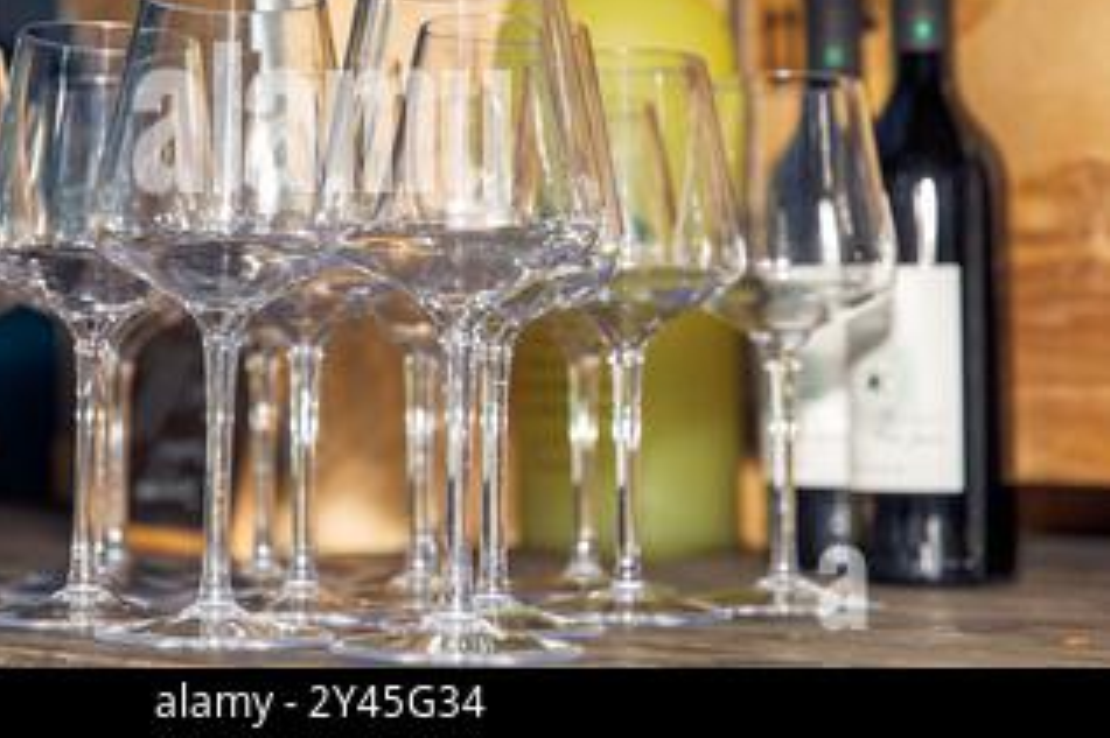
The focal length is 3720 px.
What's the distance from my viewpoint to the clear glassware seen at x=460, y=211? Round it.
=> Around 1.3 m.
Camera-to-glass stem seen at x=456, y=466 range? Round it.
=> Around 1.3 m.
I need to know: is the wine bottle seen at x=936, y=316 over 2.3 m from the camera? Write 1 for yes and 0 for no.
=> 0
